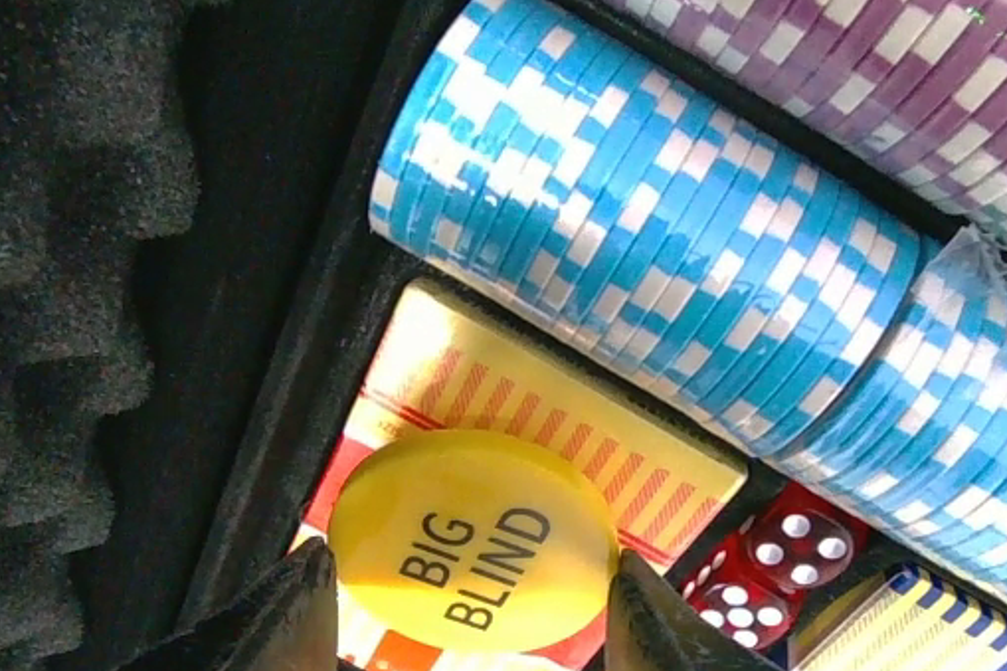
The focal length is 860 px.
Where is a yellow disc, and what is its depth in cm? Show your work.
Position in the image: (467, 533)
Edges: (329, 540), (616, 540)
Apparent size = 616 − 329 = 287 px
True size ≈ 4.9 cm
Distance = focal length × true size ÷ apparent size = 860 × 4.9 ÷ 287 = 14.7 cm
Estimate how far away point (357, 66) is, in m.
0.112
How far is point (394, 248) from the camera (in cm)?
13.7
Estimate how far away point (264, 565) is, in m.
0.180
